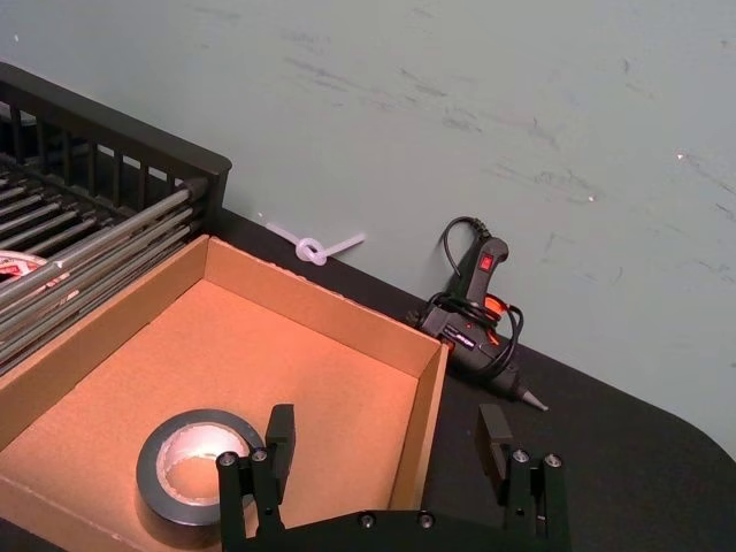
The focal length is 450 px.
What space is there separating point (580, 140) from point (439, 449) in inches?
9.59

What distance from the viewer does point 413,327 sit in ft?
1.225

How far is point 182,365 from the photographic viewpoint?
0.288 metres

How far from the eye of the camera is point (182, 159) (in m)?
0.323

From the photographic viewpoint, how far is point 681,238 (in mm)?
342

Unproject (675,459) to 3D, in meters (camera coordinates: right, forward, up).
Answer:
(0.251, 0.370, -0.146)

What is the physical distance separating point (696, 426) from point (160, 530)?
0.452m

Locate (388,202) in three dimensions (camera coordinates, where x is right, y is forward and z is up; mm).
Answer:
(15, 400, 71)

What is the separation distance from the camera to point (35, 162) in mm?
376

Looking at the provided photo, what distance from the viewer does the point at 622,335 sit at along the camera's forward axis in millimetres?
393

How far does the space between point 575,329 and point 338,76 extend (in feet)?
0.977

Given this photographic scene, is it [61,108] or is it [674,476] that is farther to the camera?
[674,476]

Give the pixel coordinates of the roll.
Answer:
(201, 465)

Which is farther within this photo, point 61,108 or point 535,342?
point 535,342

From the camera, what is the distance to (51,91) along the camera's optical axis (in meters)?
0.340

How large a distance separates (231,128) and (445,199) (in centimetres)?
20.6

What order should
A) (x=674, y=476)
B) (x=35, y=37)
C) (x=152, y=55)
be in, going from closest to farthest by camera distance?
(x=674, y=476) < (x=152, y=55) < (x=35, y=37)

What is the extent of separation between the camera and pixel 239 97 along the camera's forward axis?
39.8 centimetres
